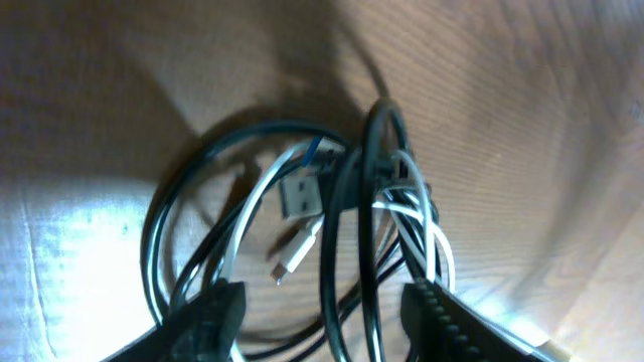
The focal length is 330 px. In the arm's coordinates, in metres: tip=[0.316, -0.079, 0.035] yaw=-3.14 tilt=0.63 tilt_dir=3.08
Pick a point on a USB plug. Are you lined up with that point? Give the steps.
USB plug: pixel (300, 194)
Spot straight below the gripper: (251, 221)
Offset right in the picture ≈ 0.019 m
Offset up in the picture ≈ 0.008 m
Picture right, in the arm's axes = (cos(yaw), sin(yaw)) = (cos(-3.14), sin(-3.14)) = (-1.000, -0.002)
Picture up, in the arm's axes = (-sin(yaw), cos(yaw)) = (0.002, -1.000)
Move = offset right × picture right + offset up × picture up = 0.019 × (-1.000, -0.002) + 0.008 × (0.002, -1.000) = (-0.019, -0.008) m
Goal = tip + move = (0.316, -0.079) + (-0.019, -0.008) = (0.297, -0.087) m
Length of the move = √((-0.019)² + (-0.008)²) = 0.021 m
Lined up (within 0.02 m)? 0.021 ≥ 0.02, so no
